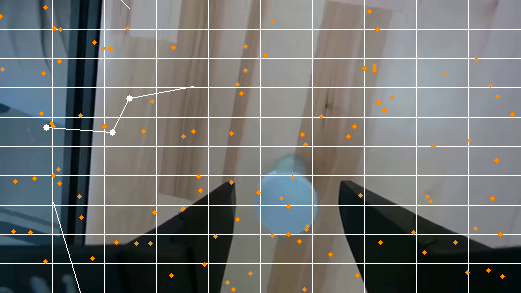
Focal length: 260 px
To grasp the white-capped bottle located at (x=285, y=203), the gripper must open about 25 mm.
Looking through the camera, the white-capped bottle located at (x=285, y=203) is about 107 mm away.
